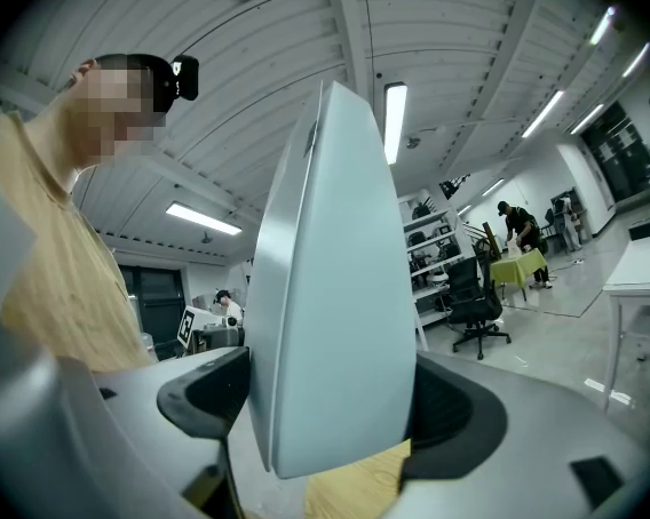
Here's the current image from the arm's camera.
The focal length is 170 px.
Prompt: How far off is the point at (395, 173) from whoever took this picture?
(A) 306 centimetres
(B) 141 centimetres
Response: A

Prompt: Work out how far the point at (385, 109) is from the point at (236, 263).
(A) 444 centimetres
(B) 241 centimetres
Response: A

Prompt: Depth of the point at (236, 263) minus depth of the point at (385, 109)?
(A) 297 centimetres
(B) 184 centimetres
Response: A

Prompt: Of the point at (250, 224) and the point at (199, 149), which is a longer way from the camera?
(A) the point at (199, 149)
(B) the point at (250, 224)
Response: B

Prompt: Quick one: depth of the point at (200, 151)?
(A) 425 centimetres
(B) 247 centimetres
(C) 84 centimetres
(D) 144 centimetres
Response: D

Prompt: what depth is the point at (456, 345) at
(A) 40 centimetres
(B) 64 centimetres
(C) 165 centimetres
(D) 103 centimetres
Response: C

